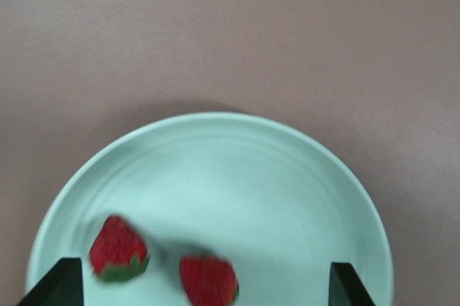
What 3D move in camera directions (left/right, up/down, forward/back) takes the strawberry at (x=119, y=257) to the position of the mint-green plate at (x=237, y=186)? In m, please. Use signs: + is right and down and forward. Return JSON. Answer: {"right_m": 0.062, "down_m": -0.034, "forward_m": 0.026}
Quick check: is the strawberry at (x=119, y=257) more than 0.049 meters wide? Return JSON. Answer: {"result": false}
